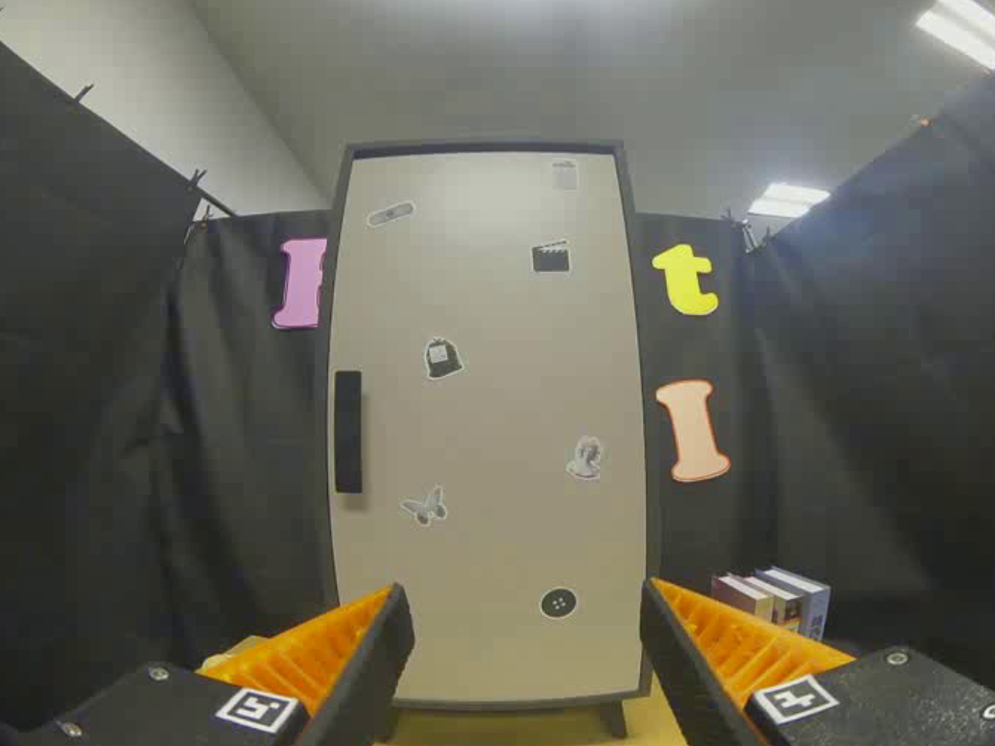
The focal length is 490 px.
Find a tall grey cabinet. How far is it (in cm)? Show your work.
Pixel: (487, 424)
Endpoints: (330, 443), (641, 429)
Size in the image = √((641 - 330)² + (443 - 429)²) = 311 px
True size ≈ 32.5 cm
Distance from the camera = focal length × true size / size in the image = 490 × 32.5 / 311 = 51.2 cm
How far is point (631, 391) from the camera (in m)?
0.506
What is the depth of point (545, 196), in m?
0.541
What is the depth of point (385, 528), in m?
0.467
